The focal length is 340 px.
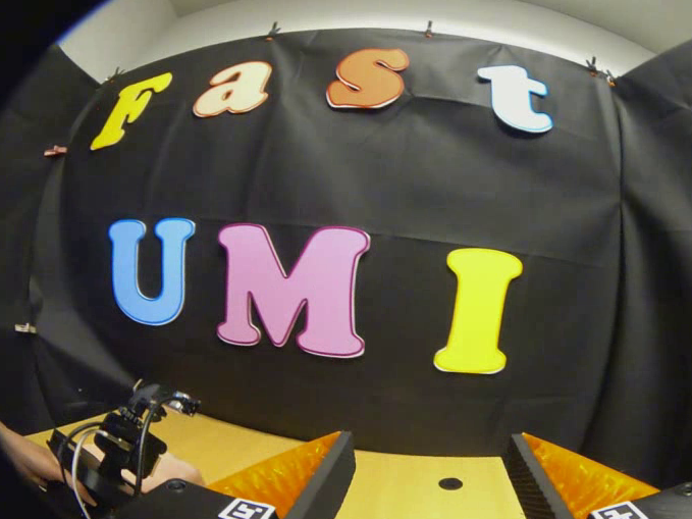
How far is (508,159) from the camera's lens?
660mm

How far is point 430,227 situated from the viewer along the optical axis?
2.214 ft

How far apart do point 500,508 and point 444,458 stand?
0.804ft

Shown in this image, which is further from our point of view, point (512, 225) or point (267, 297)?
point (267, 297)

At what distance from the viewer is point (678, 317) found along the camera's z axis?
1.309ft

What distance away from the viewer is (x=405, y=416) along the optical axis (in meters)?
0.666

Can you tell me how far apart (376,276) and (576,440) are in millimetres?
712

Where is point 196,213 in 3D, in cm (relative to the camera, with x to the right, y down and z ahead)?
(-40.1, -14.0, 78.8)

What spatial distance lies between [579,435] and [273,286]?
0.880 meters

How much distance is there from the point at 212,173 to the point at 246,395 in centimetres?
64.7

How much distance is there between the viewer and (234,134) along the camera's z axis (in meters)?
0.796

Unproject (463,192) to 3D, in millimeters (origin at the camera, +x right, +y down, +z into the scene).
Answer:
(250, -173, 671)

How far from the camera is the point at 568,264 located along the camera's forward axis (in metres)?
0.607

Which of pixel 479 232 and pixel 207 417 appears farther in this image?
pixel 207 417

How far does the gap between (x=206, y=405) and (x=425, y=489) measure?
2.140 ft

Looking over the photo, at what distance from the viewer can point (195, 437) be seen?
69.7 cm

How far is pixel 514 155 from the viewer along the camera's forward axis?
65.8cm

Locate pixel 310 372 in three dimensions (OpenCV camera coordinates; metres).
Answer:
(-0.093, 0.290, 0.711)

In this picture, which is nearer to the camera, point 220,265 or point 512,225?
point 512,225

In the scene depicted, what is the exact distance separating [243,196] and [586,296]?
0.864 m

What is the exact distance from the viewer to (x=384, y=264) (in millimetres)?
685
